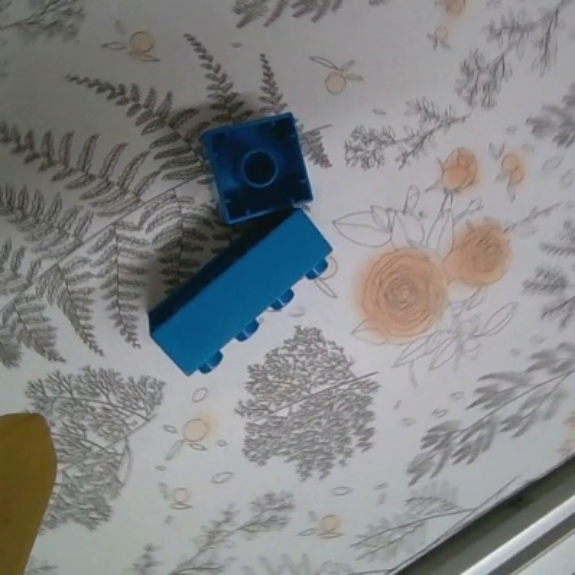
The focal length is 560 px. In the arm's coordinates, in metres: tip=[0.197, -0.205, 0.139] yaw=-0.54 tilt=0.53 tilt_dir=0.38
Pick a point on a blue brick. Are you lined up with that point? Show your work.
Blue brick: at (256, 156)
Where the gripper would land: (231, 326)
Error right in the image ≈ 0.011 m
Error up in the image ≈ 0.056 m
Image right, in the arm's axes = (cos(yaw), sin(yaw)) = (cos(-0.54), sin(-0.54)) = (0.858, -0.514)
Image up, in the arm's axes = (-sin(yaw), cos(yaw)) = (0.514, 0.858)
Move = error right × image right + error up × image up = 0.011 × (0.858, -0.514) + 0.056 × (0.514, 0.858) = (0.038, 0.042) m
Goal = tip + move = (0.197, -0.205) + (0.038, 0.042) = (0.235, -0.163) m
Distance to move = √(0.038² + 0.042²) = 0.057 m
Lined up (within 0.02 m)? 0.057 ≥ 0.02, so no
